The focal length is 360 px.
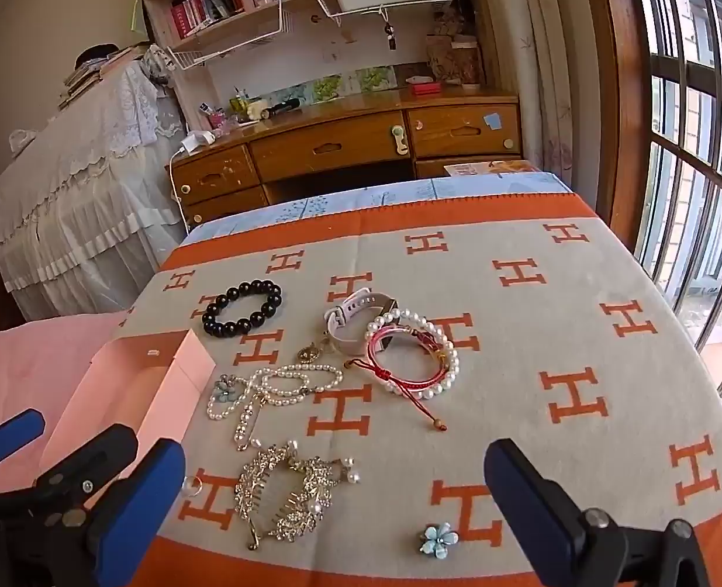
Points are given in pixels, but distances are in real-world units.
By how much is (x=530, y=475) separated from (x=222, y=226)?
2.056 ft

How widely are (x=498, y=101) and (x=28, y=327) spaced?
168.1 cm

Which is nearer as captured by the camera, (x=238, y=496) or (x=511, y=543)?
(x=511, y=543)

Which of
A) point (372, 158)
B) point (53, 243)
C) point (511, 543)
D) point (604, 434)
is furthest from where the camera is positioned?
point (53, 243)

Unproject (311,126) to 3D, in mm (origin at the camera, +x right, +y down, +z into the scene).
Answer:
(-140, -509, 994)

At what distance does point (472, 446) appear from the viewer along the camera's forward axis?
0.207m

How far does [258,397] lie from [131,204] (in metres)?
1.188

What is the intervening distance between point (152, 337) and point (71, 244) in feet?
4.679

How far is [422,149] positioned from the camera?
0.995 meters

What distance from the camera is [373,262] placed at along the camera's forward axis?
39.8 cm

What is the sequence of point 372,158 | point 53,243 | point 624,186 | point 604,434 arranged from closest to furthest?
point 604,434, point 624,186, point 372,158, point 53,243

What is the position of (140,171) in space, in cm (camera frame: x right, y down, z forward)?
(-81.5, -49.0, 111.4)

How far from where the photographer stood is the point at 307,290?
1.248 ft

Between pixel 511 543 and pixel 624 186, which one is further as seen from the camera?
pixel 624 186

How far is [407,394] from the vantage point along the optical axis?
23.1cm

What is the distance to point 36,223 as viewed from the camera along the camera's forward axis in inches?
47.11

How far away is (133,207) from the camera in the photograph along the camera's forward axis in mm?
1099

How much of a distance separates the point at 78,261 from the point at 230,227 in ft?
3.983

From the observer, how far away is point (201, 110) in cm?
126.1

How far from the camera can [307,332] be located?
0.326m

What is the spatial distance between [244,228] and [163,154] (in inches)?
38.04

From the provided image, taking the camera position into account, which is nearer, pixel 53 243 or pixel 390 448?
pixel 390 448

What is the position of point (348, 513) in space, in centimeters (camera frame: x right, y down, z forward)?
(-0.6, 13.2, 18.7)
